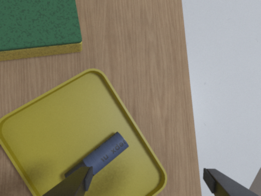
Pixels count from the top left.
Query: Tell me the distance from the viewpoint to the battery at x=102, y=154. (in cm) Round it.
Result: Close to 23 centimetres.
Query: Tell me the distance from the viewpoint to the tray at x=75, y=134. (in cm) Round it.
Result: Close to 24 centimetres.
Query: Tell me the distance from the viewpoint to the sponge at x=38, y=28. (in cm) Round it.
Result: Close to 22 centimetres.
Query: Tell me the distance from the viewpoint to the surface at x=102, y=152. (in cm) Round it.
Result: Close to 23 centimetres.
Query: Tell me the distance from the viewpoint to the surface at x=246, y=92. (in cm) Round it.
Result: Close to 30 centimetres.
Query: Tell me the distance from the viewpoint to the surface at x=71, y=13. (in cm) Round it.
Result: Close to 22 centimetres.
